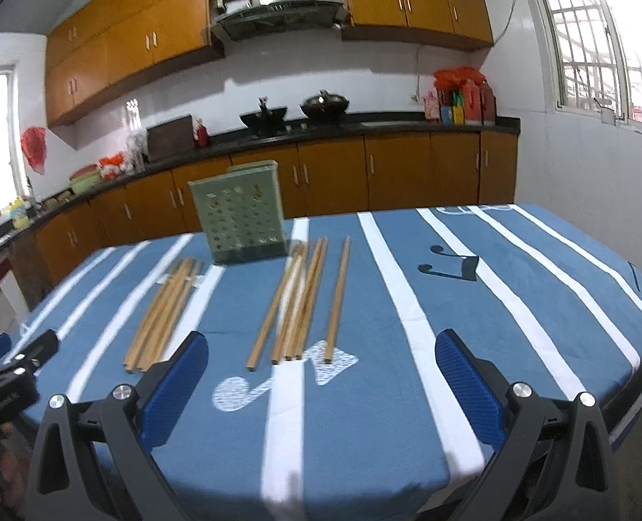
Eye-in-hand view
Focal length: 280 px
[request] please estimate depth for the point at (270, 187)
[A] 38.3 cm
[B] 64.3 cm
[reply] A
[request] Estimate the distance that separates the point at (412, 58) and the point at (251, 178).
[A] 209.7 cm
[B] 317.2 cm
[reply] A
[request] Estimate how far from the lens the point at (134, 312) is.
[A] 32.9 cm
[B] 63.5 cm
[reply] A
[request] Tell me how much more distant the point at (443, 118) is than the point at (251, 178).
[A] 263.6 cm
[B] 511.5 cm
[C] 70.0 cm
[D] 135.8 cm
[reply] D
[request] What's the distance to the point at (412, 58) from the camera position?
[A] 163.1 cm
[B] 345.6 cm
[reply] A
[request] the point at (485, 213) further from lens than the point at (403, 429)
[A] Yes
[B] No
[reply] A
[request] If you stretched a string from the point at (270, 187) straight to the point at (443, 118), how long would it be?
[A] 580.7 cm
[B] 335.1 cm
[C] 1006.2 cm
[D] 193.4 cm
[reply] D
